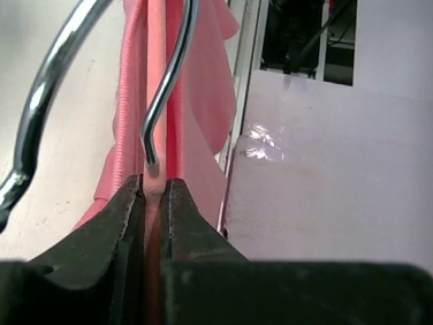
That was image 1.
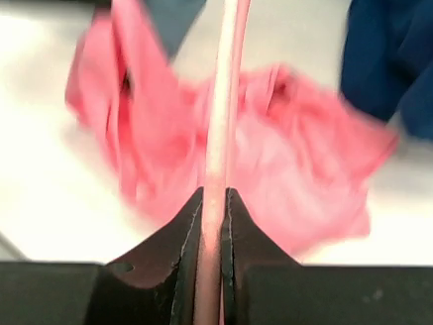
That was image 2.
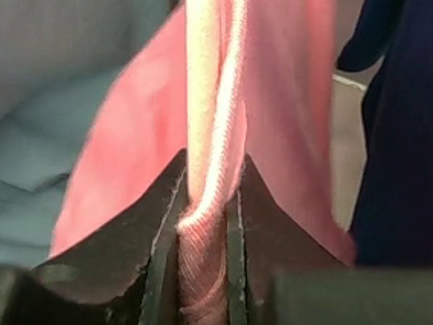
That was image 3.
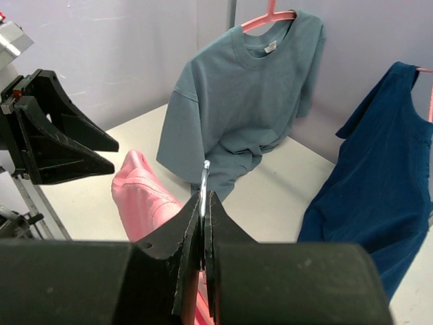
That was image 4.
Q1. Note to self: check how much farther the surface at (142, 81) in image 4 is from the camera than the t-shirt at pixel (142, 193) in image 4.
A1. 0.691 m.

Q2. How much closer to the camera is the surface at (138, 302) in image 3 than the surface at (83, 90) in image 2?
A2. 0.247 m.

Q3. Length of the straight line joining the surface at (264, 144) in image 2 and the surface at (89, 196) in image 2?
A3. 0.198 m.

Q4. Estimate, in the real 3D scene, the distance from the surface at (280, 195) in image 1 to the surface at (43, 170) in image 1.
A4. 0.276 m.

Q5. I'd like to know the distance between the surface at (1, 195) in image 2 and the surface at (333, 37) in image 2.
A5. 0.434 m.

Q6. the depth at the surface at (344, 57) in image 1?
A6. 0.582 m.

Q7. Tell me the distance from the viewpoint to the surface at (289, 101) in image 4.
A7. 0.751 m.

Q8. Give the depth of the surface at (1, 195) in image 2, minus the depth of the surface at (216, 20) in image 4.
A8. -0.444 m.

